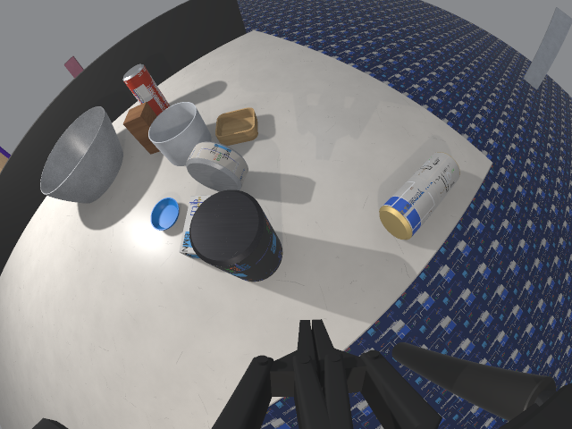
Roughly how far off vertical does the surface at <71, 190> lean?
13 degrees
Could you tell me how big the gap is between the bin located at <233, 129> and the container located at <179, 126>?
17 millimetres
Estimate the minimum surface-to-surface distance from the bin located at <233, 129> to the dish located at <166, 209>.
123 millimetres
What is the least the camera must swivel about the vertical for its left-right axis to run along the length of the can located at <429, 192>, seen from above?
39 degrees
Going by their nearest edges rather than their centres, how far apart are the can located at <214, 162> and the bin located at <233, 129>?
52 millimetres
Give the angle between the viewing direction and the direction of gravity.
25 degrees
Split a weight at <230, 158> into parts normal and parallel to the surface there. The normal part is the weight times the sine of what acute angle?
41 degrees
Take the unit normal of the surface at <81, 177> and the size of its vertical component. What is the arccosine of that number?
78 degrees
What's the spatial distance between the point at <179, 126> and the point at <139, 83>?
135 millimetres
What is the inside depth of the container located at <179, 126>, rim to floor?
64 millimetres
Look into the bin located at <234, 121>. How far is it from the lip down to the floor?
21 millimetres
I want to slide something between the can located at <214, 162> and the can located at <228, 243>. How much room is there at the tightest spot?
49 millimetres
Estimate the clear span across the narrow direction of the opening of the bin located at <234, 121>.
55 millimetres
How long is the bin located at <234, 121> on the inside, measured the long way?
64 millimetres
